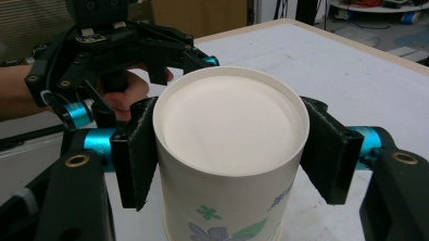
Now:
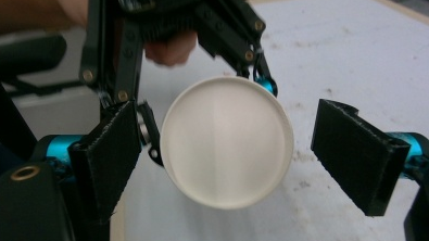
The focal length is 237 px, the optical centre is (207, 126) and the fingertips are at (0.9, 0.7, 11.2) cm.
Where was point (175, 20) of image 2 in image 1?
[123, 50]
